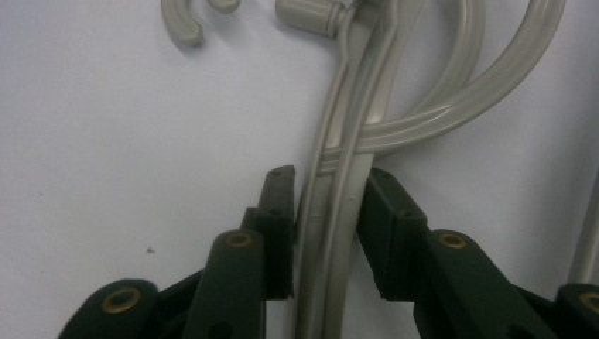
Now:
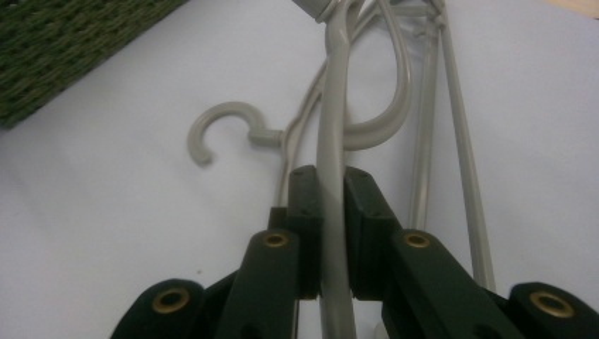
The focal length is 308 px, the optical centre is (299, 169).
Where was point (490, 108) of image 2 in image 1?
out of view
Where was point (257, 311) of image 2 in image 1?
on the gripper
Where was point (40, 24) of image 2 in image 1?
out of view
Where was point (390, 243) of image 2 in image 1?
on the gripper
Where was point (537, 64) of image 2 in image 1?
out of view
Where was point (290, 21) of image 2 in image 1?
out of view
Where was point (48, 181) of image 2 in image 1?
out of view
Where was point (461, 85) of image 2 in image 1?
out of view
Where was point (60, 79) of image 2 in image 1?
out of view
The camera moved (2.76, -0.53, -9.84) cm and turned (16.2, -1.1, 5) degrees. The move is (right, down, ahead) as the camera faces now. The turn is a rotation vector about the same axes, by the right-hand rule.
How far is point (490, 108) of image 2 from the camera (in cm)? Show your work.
Same point in image 1: out of view, so can't triangulate
Depth by eye: about 23.5 cm
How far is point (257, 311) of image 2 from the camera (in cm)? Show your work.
Same point in image 1: it moves with the camera, so can't triangulate
Depth by eye: about 4.9 cm
